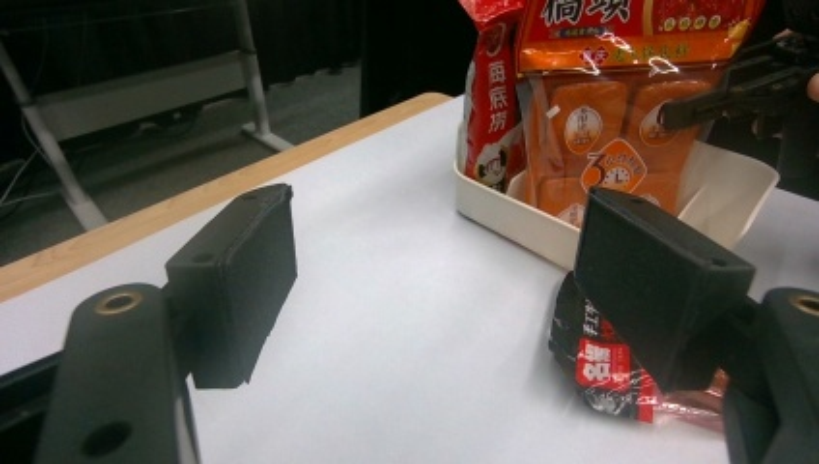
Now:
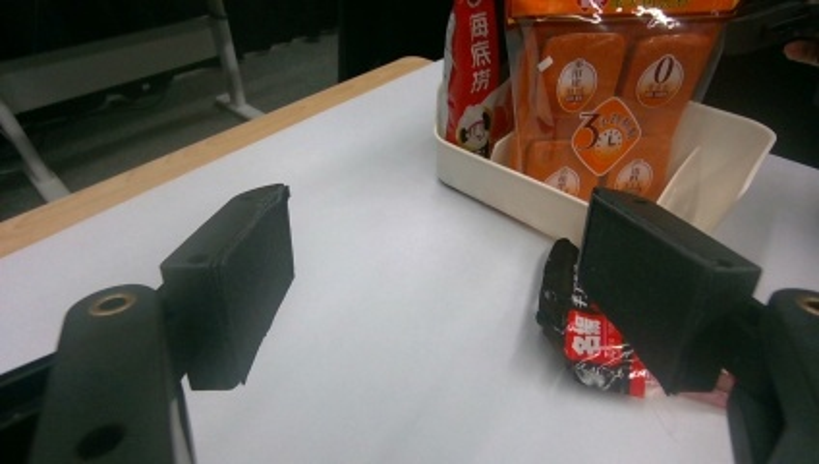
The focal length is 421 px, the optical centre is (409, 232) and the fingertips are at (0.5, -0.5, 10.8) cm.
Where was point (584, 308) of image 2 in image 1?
[595, 337]
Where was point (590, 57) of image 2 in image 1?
[594, 104]
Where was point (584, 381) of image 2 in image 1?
[595, 407]
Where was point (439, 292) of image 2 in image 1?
[456, 317]
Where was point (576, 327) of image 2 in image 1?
[587, 354]
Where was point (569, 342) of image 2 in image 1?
[580, 368]
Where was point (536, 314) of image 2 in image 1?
[548, 340]
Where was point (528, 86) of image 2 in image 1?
[538, 130]
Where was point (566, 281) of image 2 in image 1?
[578, 311]
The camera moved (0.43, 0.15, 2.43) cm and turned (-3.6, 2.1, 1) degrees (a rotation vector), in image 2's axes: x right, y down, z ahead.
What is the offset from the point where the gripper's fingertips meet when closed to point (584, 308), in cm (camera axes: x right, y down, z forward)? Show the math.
In image 1: (595, 337)
Lens distortion: small
Corrected for the turn = (595, 337) rotated by (3.6, -2.1, -1) degrees = (576, 305)
Shift in x = 576 - 584 = -8 px, too small to triangulate
Depth by eye ≈ 28.6 cm
Right of the camera = (x - centre x) × depth / focal length = (584 - 409) × 28.6 / 421 = 11.9 cm
Down from the camera = (y - centre y) × depth / focal length = (308 - 232) × 28.6 / 421 = 5.2 cm
Offset = (right, down, depth) - fingertips = (11.9, 5.2, 28.6) - (0.5, -0.5, 10.8) = (11.4, 5.7, 17.8) cm
Between the fingers? no
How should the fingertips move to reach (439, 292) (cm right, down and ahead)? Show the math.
In image 1: (456, 317)
Lens distortion: small
Corrected for the turn = (456, 317) rotated by (3.6, -2.1, -1) degrees = (441, 289)
Shift in y = 289 - 292 = -3 px, too small to triangulate
Depth by eye ≈ 30.1 cm
Right of the camera = (x - centre x) × depth / focal length = (439 - 409) × 30.1 / 421 = 2.1 cm
Down from the camera = (y - centre y) × depth / focal length = (292 - 232) × 30.1 / 421 = 4.3 cm
Offset = (right, down, depth) - fingertips = (2.1, 4.3, 30.1) - (0.5, -0.5, 10.8) = (1.6, 4.8, 19.3) cm
Between the fingers? no
